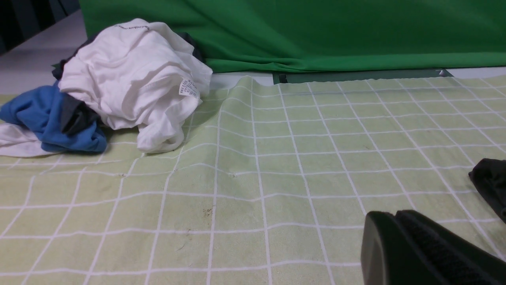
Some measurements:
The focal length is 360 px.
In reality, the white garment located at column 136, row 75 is 0.166 metres wide.
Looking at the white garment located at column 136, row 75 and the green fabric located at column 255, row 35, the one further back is the green fabric.
